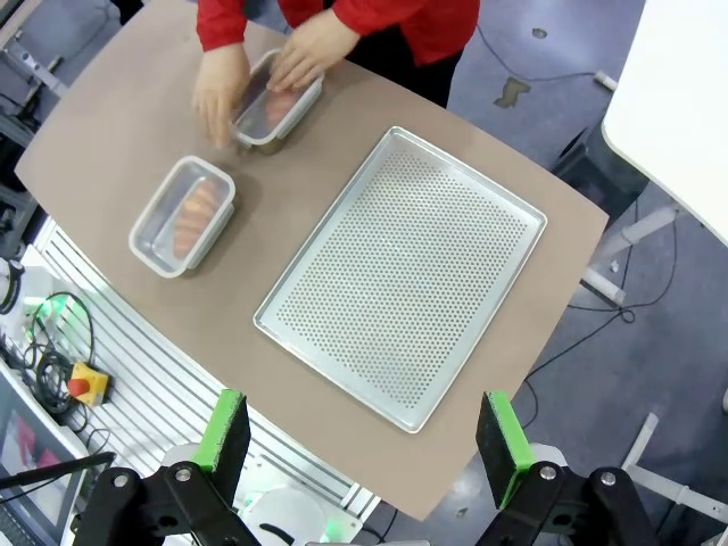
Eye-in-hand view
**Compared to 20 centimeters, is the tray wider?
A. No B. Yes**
B

